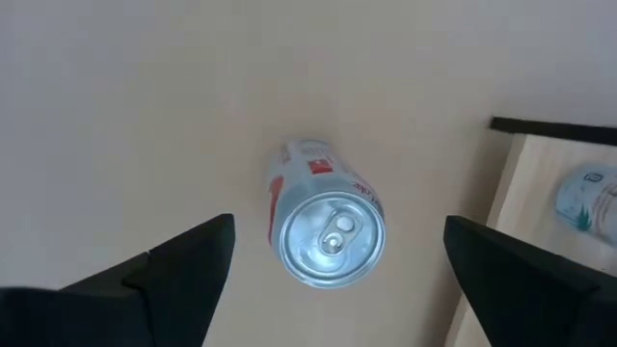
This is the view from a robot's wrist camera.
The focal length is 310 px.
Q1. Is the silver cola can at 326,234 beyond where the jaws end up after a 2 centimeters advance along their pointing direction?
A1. yes

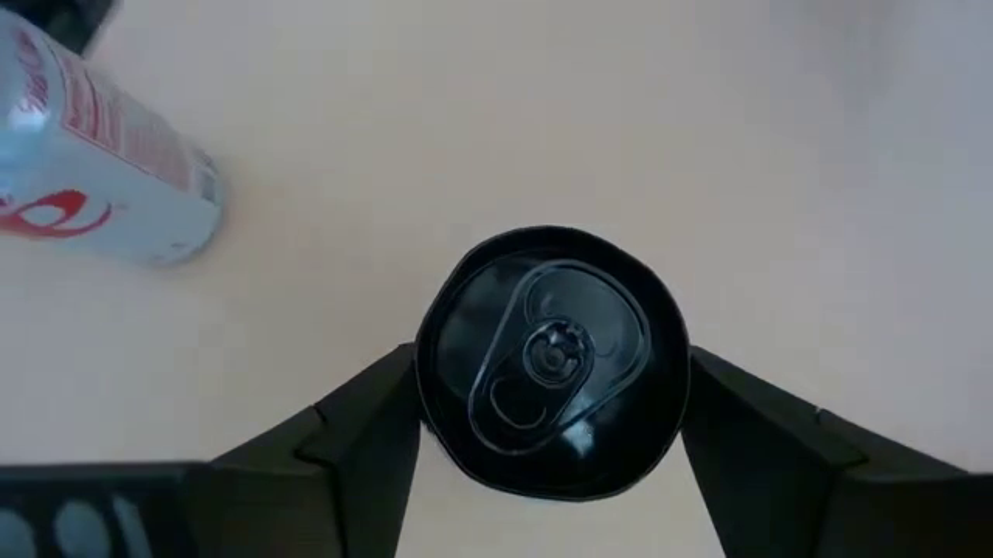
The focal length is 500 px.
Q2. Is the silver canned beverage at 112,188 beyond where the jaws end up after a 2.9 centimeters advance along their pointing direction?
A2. yes

